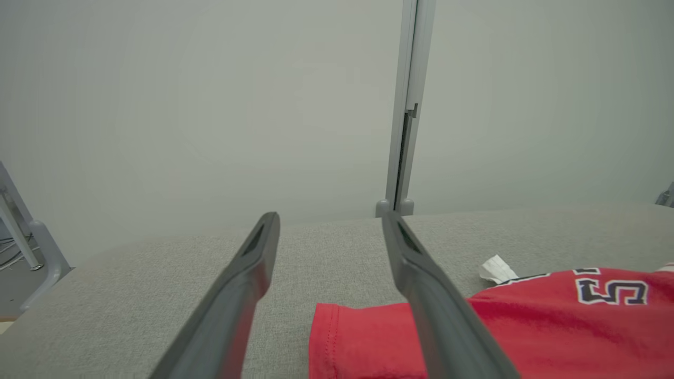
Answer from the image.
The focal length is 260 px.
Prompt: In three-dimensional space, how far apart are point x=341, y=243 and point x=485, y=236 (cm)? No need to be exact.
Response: roughly 21 centimetres

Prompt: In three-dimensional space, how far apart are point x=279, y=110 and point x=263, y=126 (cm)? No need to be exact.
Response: roughly 5 centimetres

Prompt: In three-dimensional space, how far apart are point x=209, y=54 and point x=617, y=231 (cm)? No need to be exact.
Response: roughly 81 centimetres

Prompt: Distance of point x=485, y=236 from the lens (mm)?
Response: roughly 365 millimetres

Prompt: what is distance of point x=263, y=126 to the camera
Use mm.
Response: roughly 628 millimetres

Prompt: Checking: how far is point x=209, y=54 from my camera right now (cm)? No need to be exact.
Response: roughly 55 centimetres

